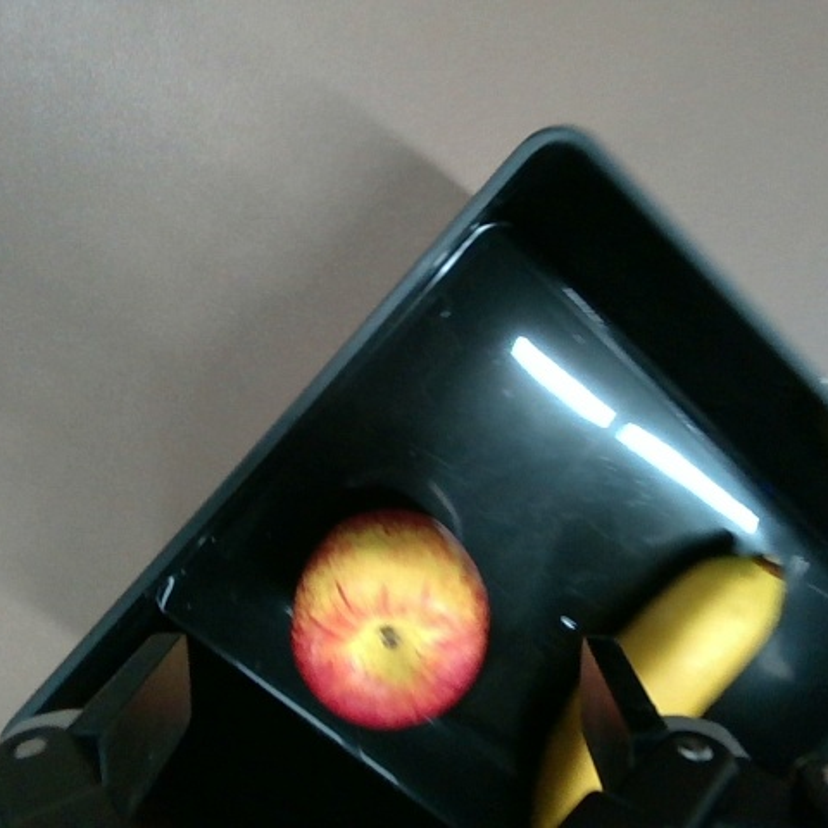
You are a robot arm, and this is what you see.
Input: Am I right that the apple is wider than 5 centimeters? Write 1 for yes and 0 for no.
Output: 1
Input: From where this photo was taken, how far away is the apple in centimetres? No need to be exact.
Output: 22 centimeters
Input: Find the depth of the curved yellow banana. Answer in centimetres. No need to be exact.
Output: 27 centimeters
